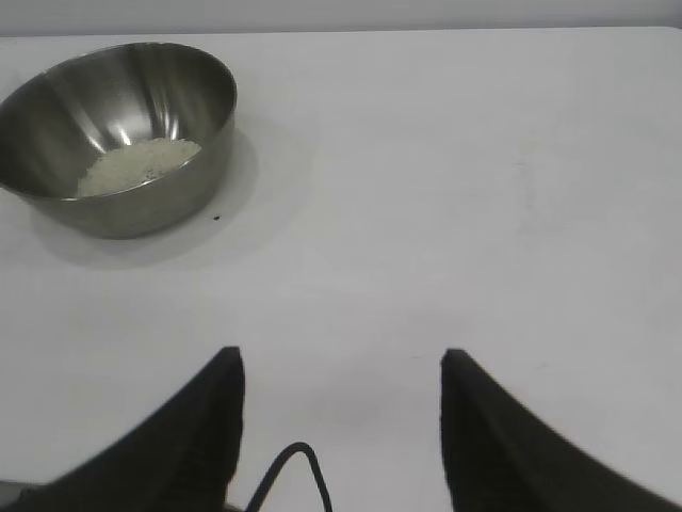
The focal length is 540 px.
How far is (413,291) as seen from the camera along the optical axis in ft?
1.263

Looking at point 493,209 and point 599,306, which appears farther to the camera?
point 493,209

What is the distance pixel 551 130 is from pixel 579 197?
8.7cm

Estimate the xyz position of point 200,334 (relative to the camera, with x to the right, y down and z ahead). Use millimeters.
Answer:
(-98, 62, 374)

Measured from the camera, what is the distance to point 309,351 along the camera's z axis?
0.359 metres

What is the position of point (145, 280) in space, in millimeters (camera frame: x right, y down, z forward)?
(-149, 27, 410)

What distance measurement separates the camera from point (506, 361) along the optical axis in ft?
1.132

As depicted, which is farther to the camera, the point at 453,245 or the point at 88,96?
the point at 88,96

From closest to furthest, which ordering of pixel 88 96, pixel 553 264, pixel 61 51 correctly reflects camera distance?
pixel 553 264, pixel 88 96, pixel 61 51

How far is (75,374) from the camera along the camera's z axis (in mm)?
361

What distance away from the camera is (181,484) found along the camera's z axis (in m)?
0.078

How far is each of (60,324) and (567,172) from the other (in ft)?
1.335

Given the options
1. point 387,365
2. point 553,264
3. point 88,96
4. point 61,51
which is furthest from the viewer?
point 61,51

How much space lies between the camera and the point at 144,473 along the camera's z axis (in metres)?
0.073

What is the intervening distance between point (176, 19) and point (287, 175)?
1.138ft

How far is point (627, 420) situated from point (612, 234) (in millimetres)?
147

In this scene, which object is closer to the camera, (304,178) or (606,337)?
(606,337)

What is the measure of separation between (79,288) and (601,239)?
1.271 feet

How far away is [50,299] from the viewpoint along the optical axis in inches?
15.95

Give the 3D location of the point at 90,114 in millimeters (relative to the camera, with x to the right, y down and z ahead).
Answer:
(-218, -111, 473)

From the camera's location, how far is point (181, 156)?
0.481 meters

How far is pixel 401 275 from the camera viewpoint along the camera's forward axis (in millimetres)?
395

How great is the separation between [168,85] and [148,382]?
0.858ft
